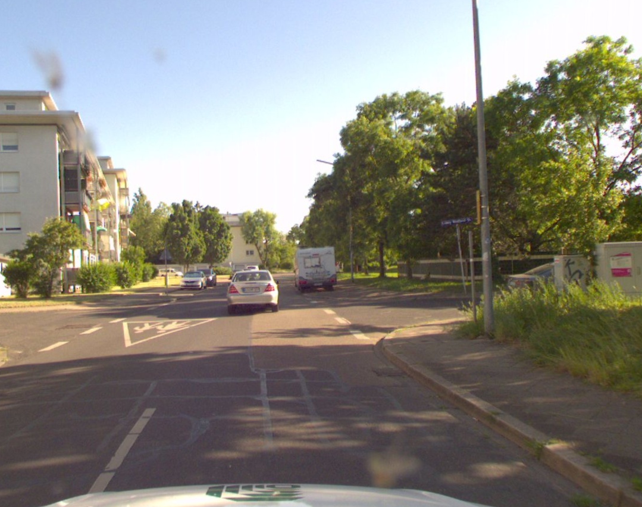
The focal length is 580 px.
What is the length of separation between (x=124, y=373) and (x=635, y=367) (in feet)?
22.0

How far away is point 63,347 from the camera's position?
12.0 meters

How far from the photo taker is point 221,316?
18057 mm

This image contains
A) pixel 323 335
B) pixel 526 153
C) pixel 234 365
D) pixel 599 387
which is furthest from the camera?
pixel 526 153

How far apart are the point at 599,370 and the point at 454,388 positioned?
1649 millimetres

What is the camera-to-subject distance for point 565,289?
15242 mm

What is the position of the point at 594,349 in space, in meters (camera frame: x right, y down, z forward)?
(3.54, 1.28, 8.23)

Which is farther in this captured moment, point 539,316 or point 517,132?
point 517,132

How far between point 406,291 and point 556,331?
1865 cm

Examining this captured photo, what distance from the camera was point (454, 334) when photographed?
11875 mm

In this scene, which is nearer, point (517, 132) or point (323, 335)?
point (323, 335)

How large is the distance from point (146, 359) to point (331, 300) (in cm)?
1556

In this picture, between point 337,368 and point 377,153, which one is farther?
point 377,153

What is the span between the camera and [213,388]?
24.0 feet

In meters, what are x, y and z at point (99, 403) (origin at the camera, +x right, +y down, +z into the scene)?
(-2.67, 1.77, 6.57)

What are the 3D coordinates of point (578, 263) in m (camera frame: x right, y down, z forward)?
(6.31, 0.27, 15.52)

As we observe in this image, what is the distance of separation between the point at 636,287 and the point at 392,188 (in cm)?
1896

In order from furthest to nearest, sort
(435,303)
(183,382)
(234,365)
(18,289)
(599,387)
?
(18,289), (435,303), (234,365), (183,382), (599,387)

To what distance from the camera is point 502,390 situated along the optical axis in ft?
23.2

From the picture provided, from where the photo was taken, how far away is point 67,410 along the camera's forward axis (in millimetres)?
6360

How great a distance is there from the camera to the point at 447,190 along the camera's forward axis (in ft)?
96.1

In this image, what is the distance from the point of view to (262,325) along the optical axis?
14.9 m

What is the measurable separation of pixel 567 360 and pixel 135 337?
9268mm
